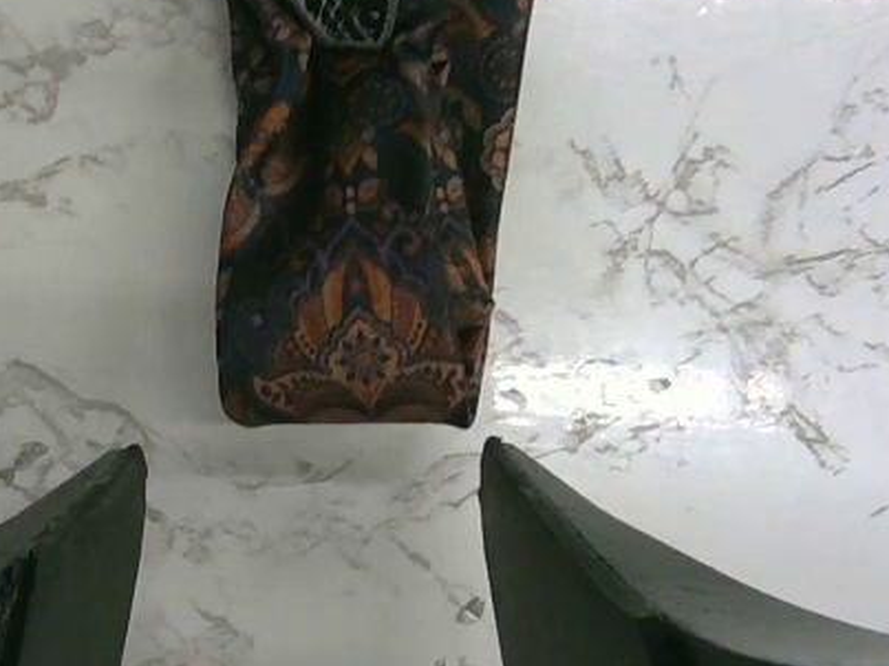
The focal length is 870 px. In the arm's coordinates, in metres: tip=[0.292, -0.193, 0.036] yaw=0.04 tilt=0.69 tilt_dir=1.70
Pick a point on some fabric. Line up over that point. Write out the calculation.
Fabric: at (358, 250)
Spot straight below the gripper: (321, 423)
Error right in the picture ≈ 0.008 m
Error up in the picture ≈ 0.037 m
Picture right, in the arm's axes = (cos(yaw), sin(yaw)) = (cos(0.04), sin(0.04)) = (0.999, 0.040)
Picture up, in the arm's axes = (-sin(yaw), cos(yaw)) = (-0.040, 0.999)
Move = error right × picture right + error up × picture up = 0.008 × (0.999, 0.040) + 0.037 × (-0.040, 0.999) = (0.007, 0.037) m
Target = tip + move = (0.292, -0.193) + (0.007, 0.037) = (0.299, -0.156) m
Distance to move = √(0.007² + 0.037²) = 0.038 m
Lined up already (within 0.02 m)? 0.038 ≥ 0.02, so no
